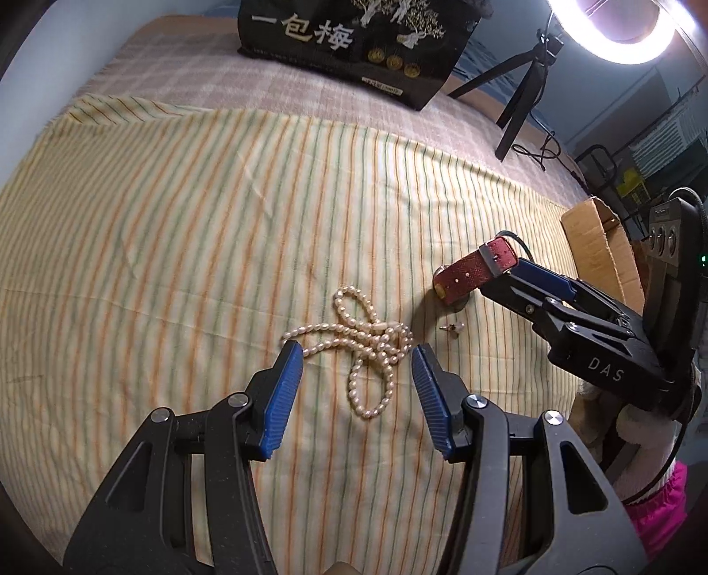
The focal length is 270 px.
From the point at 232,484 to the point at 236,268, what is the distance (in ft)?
0.369

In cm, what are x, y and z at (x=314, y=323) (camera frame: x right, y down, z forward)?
(-2.1, 2.3, 14.0)

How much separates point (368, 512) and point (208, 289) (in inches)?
5.99

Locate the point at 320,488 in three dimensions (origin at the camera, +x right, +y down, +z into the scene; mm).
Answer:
(-18, 109, 111)

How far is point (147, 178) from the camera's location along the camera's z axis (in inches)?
5.02

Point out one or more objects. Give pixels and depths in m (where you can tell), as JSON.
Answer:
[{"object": "tangled pearl necklace", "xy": [367, 350]}, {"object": "yellow striped cloth", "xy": [199, 212], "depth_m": 0.136}, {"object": "small pearl earring", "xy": [452, 328], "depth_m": 0.170}]

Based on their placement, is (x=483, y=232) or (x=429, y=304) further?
(x=483, y=232)

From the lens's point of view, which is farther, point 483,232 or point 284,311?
point 483,232

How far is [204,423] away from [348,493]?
99 mm

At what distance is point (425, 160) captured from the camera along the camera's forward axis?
0.726 feet

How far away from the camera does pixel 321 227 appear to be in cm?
16.2

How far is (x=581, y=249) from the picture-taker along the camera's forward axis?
0.858 feet

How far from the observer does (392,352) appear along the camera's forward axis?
150mm

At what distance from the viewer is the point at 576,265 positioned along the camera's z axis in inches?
10.77

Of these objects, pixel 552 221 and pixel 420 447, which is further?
pixel 552 221

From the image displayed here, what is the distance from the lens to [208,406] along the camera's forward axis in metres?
0.107

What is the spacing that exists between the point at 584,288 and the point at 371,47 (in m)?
0.287

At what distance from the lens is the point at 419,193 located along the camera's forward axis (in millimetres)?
202
